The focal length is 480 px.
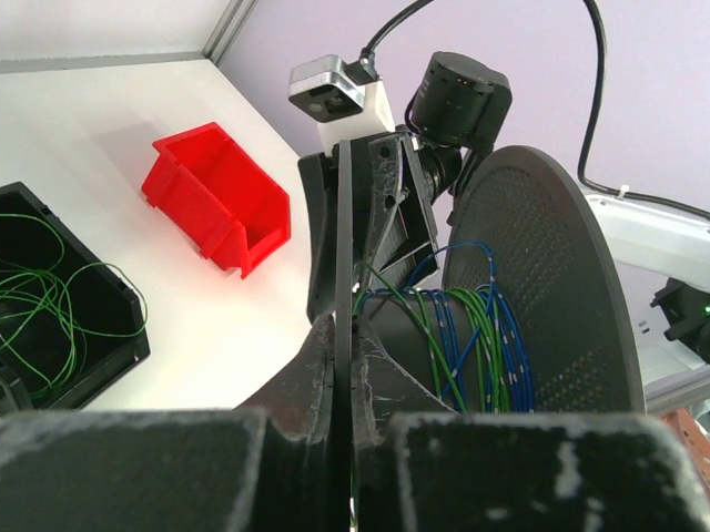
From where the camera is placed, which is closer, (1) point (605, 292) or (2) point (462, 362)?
(1) point (605, 292)

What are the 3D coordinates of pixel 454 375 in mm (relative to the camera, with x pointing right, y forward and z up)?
(34, 165, -38)

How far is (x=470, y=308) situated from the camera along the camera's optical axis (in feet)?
0.59

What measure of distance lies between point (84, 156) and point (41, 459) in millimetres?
624

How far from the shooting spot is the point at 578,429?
3.3 centimetres

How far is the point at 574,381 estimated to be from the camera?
128 mm

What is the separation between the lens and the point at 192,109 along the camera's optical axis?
0.75m

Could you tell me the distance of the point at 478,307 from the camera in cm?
18.0

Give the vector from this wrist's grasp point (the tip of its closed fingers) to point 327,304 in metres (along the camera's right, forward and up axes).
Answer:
(-0.015, 0.171, -0.007)

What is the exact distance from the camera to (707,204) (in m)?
0.72

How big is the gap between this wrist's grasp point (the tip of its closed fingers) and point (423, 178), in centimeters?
22.6

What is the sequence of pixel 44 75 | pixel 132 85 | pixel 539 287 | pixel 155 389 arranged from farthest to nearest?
pixel 132 85, pixel 44 75, pixel 155 389, pixel 539 287

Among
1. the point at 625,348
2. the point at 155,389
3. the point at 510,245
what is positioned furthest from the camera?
the point at 155,389

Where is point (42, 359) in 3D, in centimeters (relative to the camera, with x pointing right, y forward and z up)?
(-26.6, 39.9, -8.0)

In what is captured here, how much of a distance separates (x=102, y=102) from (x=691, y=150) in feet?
2.74

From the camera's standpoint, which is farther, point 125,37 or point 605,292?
point 125,37

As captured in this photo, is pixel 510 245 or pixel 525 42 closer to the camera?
pixel 510 245

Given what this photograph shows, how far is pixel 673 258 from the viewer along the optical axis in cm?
41.0

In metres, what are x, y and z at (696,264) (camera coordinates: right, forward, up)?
(0.294, 0.410, 0.001)

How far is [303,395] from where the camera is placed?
3.30 inches

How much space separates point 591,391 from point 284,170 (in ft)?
2.46

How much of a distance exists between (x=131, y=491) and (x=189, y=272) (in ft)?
1.85

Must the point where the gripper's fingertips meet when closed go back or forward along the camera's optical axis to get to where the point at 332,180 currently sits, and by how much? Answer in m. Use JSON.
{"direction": "forward", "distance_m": 0.192}

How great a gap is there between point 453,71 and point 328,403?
32.5 cm

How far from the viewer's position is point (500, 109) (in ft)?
1.20

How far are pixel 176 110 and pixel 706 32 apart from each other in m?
0.75

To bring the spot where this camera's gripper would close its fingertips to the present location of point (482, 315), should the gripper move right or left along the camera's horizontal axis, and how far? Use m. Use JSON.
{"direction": "right", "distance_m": 0.050}
